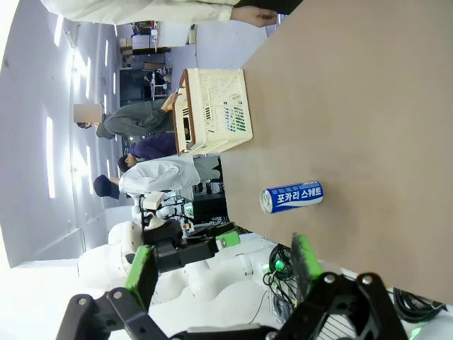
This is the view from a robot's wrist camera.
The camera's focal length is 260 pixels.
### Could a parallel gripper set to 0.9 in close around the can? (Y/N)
N

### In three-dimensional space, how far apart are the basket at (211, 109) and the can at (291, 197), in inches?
~16.6 in

